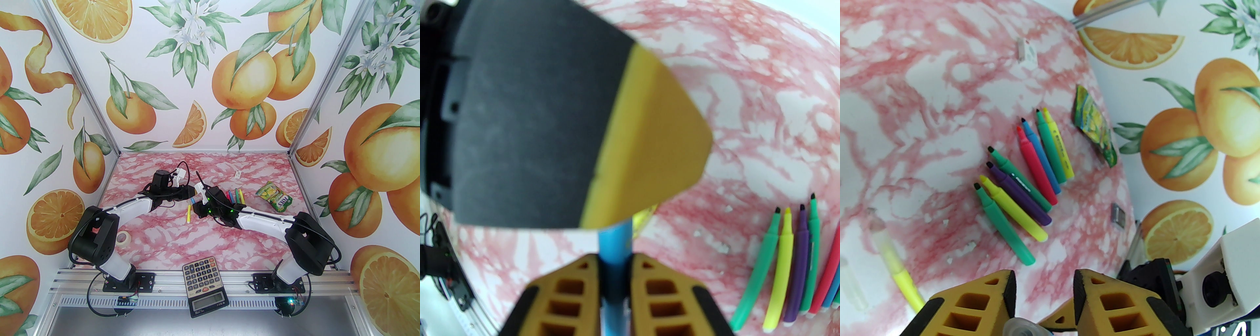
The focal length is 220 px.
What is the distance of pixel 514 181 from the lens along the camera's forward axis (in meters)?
0.04

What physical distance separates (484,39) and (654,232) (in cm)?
19.7

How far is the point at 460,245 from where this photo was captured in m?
0.29

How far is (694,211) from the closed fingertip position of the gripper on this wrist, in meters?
0.12

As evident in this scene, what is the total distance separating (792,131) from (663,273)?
21.2cm

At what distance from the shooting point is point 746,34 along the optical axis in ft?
0.78

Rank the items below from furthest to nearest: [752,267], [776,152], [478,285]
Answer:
[478,285]
[776,152]
[752,267]

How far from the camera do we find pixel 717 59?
0.787ft

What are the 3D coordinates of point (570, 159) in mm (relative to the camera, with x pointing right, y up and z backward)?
(-8, 0, -37)

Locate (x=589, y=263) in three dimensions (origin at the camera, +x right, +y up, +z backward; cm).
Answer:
(-1.1, -4.2, -8.0)

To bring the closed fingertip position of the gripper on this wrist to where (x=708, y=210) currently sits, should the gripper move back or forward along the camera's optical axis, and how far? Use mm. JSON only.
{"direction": "forward", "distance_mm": 94}

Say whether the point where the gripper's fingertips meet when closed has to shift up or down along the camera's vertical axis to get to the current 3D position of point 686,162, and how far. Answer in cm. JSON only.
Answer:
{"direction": "up", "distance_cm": 4.8}

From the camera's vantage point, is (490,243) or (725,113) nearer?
(725,113)

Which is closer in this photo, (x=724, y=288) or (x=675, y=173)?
(x=675, y=173)

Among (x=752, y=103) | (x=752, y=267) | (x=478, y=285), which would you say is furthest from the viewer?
(x=478, y=285)

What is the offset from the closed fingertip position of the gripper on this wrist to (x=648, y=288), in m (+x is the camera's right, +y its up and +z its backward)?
(0.010, 0.000, 0.019)

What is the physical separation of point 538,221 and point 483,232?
0.32 metres

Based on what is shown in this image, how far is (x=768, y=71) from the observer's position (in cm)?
20.7

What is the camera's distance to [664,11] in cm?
31.5

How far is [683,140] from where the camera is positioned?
47 mm

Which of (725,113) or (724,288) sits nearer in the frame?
(724,288)

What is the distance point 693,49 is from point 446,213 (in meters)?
0.54

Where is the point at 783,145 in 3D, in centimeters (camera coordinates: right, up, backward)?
(17.2, 1.3, -17.3)

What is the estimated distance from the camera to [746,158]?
0.612 ft

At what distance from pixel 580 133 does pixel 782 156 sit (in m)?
0.22

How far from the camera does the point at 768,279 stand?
13.4cm

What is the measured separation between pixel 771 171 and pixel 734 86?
10.8cm
